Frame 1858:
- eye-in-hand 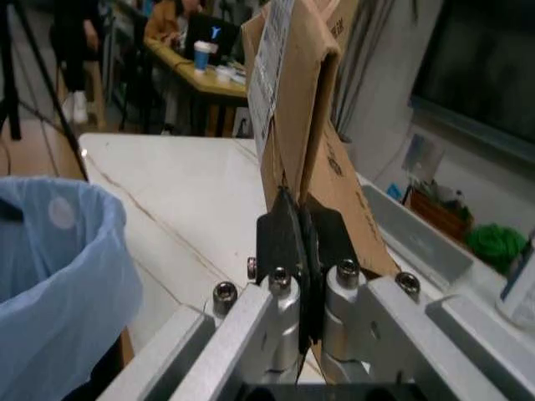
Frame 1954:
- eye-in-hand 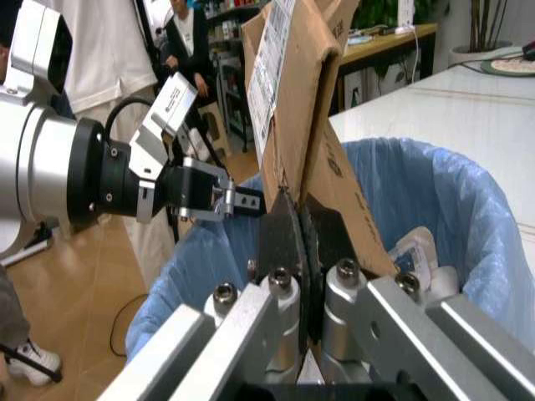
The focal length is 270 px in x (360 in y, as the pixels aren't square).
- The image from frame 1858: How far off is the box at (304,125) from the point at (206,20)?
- About 1836 mm.
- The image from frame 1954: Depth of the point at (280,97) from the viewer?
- About 143 mm.
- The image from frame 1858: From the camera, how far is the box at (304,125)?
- About 112 mm.
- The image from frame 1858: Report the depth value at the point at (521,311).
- About 494 mm.
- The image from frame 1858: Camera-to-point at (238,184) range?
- About 634 mm.
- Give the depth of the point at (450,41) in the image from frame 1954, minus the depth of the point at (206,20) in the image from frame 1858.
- 687 mm.
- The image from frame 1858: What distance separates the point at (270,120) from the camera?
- About 157 mm.
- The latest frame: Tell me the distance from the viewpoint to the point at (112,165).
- About 231 mm.
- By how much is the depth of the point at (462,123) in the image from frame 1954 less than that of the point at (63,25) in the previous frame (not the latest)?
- 1517 mm.
